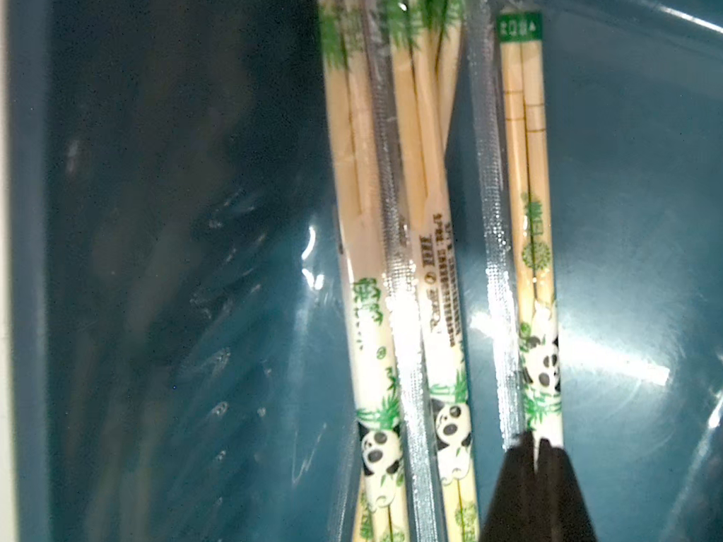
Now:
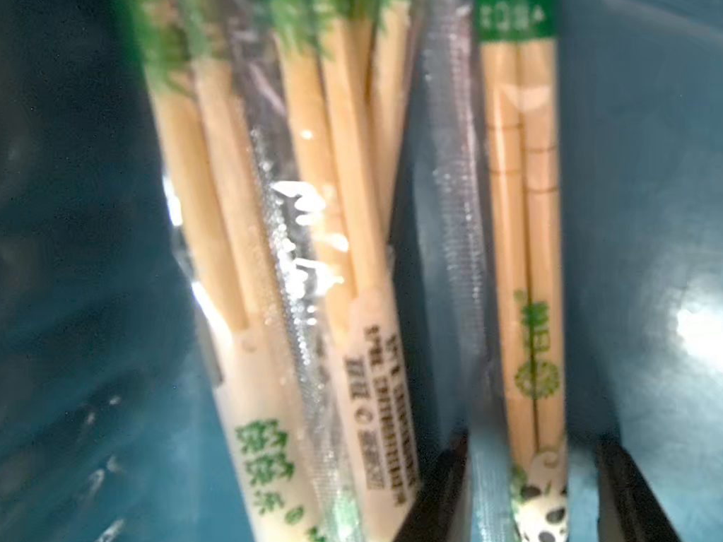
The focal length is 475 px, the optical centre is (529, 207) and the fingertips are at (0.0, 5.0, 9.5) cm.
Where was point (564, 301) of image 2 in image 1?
[551, 202]
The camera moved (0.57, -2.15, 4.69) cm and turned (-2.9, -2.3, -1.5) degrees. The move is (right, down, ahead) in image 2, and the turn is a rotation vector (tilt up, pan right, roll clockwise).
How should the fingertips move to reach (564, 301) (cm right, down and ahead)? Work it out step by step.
Match in image 1: (551, 202)
Lens distortion: small
With the camera's turn undone = (551, 202) rotated by (2.9, 2.3, 1.5) degrees = (571, 179)
Disparity in y = 179 - 301 = -122 px
Pixels from centre = 179 - 207 = -28 px
Depth = (focal length · move down - pixels from centre · move ahead) / disparity = (475 · (-2.15) - (-28) · 4.69) / (-122) = (-1021.25 - (-131.32)) / (-122) = -889.93 / (-122) = 7.3 cm
Right of the camera = (x - centre x) · depth / focal length = (564 - 529) · 7.3 / 475 = 0.5 cm
Down from the camera = (y - centre y) · depth / focal length = (301 - 207) · 7.3 / 475 = 1.4 cm
From the fingertips = (right, down, depth) - fingertips = (0.5, 1.4, 7.3) - (0.0, 5.0, 9.5) = (0.5, -3.6, -2.2) cm
If I closed now, would that point be between the fingertips? no
